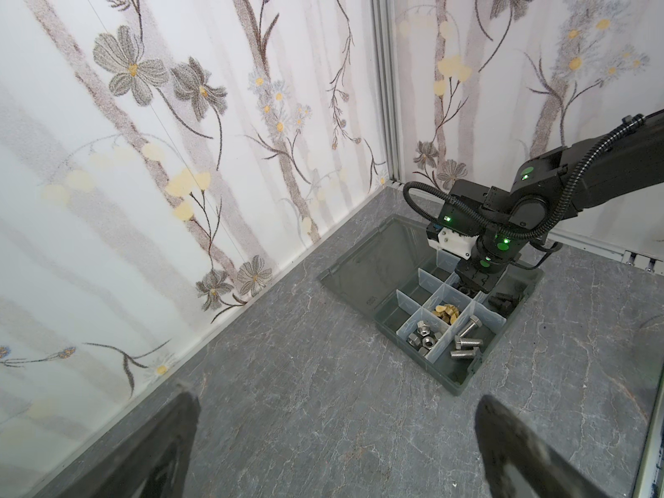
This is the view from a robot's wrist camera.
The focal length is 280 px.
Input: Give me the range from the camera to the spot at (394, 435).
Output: 45.2 centimetres
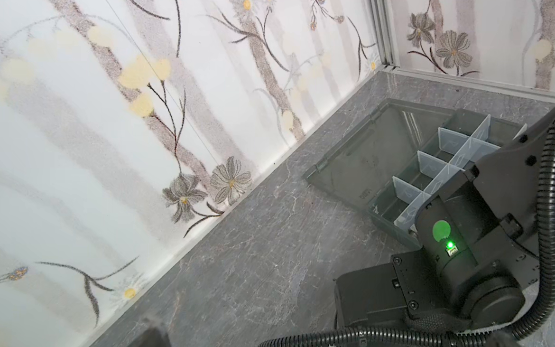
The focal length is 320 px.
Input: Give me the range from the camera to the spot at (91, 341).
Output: 66.0 centimetres
